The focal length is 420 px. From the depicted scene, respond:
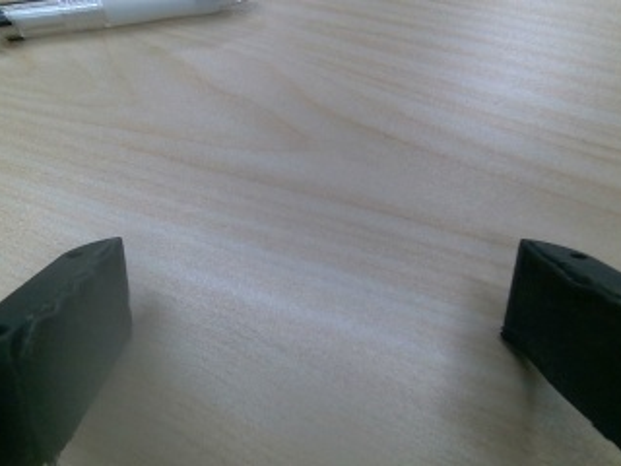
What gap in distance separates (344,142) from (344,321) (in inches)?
2.12

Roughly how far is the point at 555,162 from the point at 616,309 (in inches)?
2.95

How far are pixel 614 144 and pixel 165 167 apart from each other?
0.435ft

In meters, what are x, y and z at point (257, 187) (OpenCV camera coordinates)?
(-0.015, -0.013, 0.117)

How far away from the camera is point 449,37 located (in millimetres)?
150

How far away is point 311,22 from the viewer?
0.493 feet

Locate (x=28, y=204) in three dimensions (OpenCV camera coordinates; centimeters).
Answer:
(-7.7, -0.8, 11.0)

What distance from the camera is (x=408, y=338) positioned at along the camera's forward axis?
3.96 inches

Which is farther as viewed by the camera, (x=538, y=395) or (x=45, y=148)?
(x=45, y=148)

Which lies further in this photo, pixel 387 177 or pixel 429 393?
pixel 387 177

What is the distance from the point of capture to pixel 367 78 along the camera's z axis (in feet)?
0.456

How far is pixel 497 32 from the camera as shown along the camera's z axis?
0.502 feet

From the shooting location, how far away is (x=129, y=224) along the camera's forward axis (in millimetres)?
109

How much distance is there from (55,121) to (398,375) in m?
0.121

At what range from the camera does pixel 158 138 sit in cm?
12.3

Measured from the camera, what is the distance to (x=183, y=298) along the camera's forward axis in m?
0.101

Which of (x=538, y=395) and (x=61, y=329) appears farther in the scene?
(x=538, y=395)

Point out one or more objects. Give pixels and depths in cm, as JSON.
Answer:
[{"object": "pen", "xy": [47, 22], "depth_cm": 13.5}]
